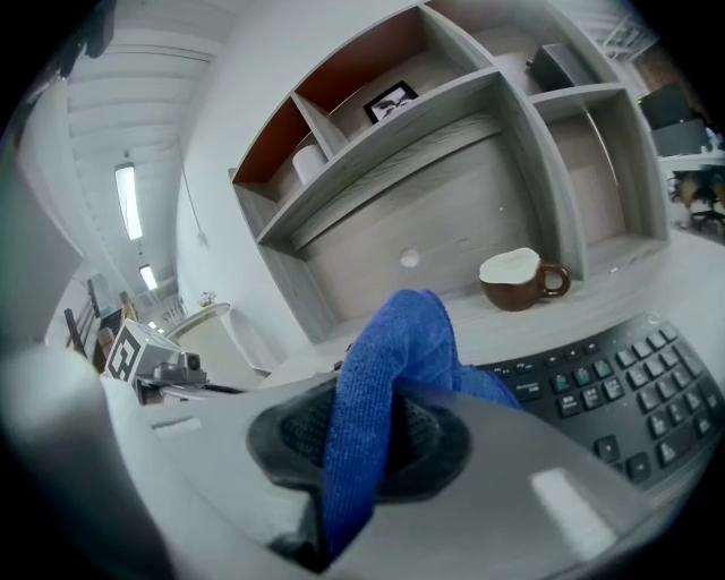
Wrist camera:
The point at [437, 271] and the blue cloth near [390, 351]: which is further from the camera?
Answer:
the point at [437, 271]
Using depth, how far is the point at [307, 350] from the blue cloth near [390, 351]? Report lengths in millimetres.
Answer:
roughly 440 mm
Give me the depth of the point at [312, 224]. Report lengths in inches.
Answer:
roughly 18.1 in
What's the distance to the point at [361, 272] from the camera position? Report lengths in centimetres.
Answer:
roughly 47.8 cm
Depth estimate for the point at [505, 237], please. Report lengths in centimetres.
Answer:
roughly 29.0 cm
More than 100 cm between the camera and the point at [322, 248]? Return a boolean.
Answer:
false
